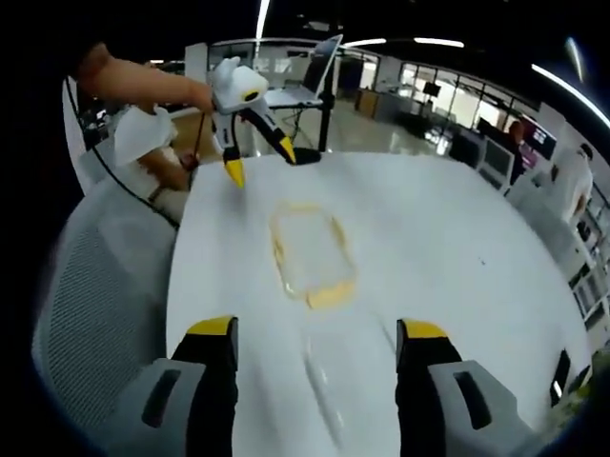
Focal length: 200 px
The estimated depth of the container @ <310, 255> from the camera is 307 millimetres.
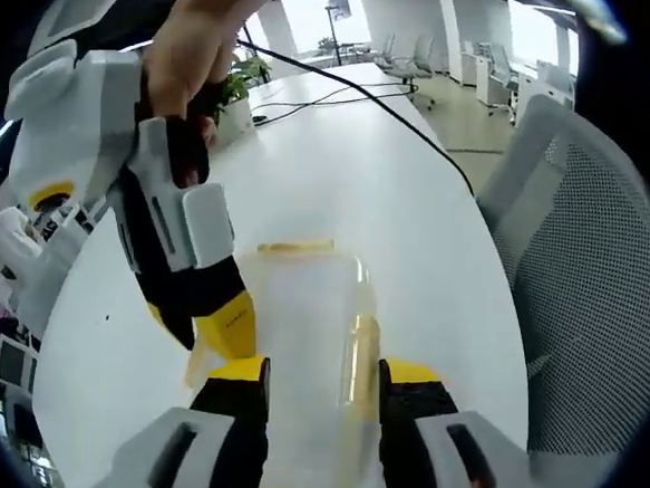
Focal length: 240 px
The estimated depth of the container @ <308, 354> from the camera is 190 millimetres.
